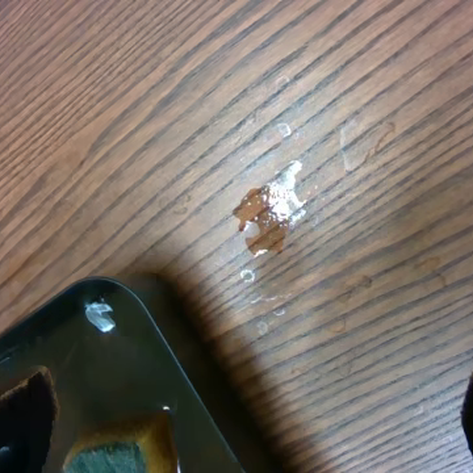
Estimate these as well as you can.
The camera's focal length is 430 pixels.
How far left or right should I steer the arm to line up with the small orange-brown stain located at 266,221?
0.3 cm to the right

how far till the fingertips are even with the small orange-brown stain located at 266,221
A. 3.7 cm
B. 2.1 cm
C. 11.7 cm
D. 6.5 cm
C

